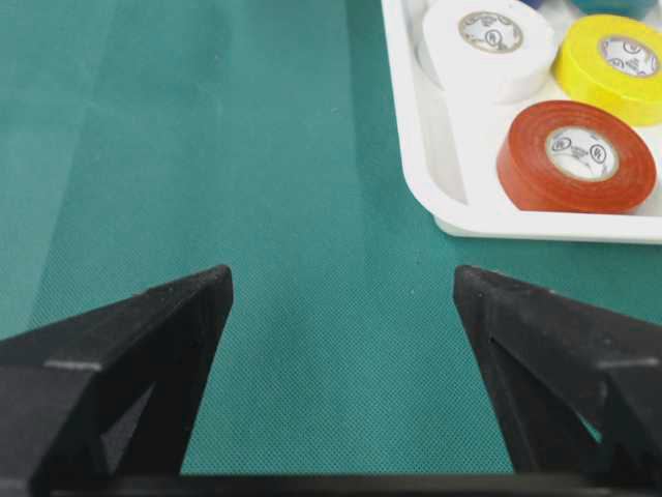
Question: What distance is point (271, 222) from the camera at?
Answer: 31.7 cm

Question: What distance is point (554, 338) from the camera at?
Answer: 10.1 cm

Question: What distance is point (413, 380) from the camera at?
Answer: 27.4 cm

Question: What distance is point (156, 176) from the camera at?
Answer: 33.0 cm

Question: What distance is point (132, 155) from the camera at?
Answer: 33.7 cm

